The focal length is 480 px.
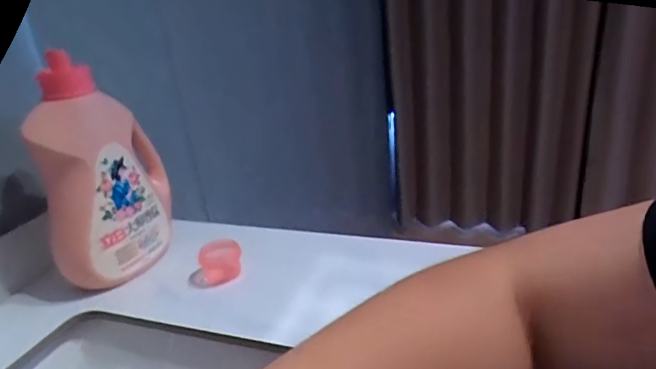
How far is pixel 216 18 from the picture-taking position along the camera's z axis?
1.982 ft

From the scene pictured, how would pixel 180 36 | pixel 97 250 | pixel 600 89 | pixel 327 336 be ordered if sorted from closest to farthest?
1. pixel 327 336
2. pixel 97 250
3. pixel 180 36
4. pixel 600 89

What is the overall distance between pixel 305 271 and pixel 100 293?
204mm

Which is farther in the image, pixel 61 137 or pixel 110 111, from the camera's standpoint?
pixel 110 111

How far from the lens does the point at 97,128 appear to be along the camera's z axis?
45.0 cm

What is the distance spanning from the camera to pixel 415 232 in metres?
2.28

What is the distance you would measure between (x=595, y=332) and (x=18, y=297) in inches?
20.18

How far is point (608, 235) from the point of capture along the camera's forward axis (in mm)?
281

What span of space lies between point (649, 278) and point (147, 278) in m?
0.43

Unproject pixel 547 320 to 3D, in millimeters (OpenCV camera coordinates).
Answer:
(122, 76, 265)

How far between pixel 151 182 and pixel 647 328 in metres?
0.46

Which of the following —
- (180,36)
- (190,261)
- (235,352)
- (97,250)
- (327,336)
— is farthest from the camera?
(180,36)

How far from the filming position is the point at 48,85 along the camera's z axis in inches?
16.99

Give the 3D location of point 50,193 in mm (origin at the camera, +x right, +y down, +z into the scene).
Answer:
(-262, 8, 451)

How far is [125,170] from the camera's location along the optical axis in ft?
1.57

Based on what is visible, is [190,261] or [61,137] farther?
[190,261]

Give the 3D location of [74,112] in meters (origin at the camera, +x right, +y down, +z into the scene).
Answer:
(-0.231, -0.065, 0.433)

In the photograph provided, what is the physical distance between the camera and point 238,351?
0.41 meters

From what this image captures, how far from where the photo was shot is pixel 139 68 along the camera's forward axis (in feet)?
2.52

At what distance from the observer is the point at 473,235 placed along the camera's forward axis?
2067 millimetres

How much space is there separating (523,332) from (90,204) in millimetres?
389

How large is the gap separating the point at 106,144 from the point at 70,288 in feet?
0.51
